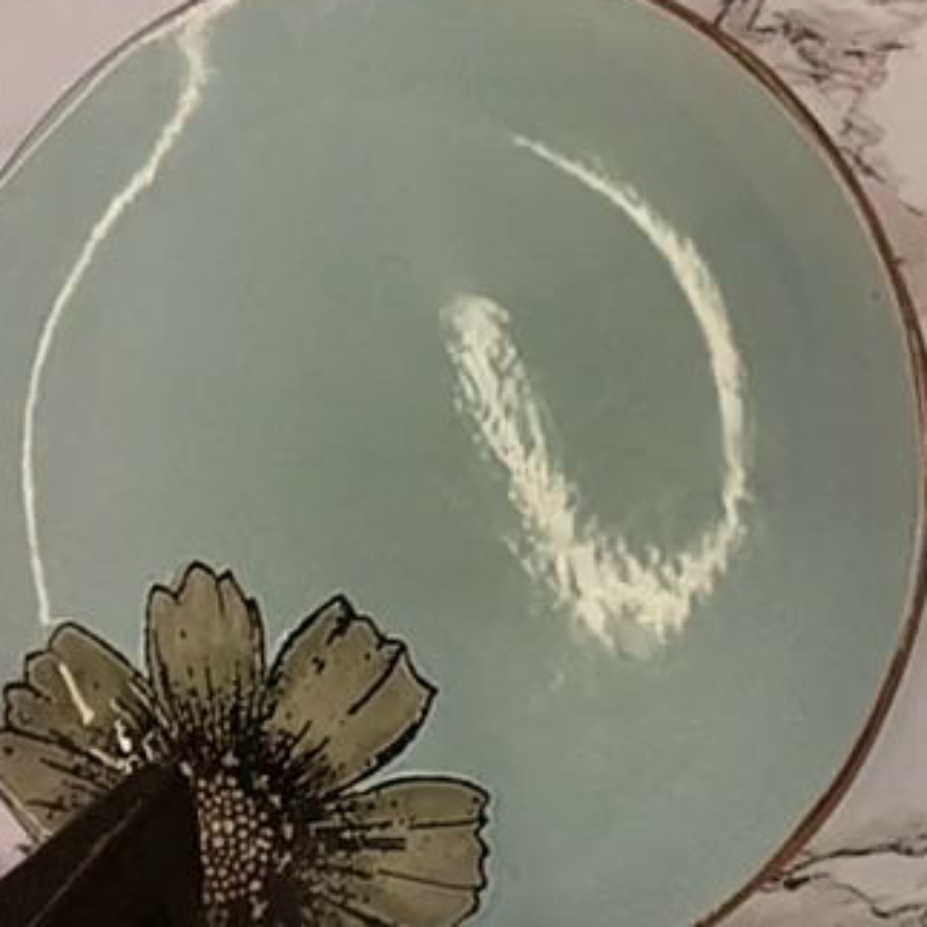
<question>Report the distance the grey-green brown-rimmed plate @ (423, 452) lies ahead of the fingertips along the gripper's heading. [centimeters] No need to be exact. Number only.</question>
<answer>9</answer>
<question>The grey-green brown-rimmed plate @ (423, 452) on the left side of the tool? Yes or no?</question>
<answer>yes</answer>
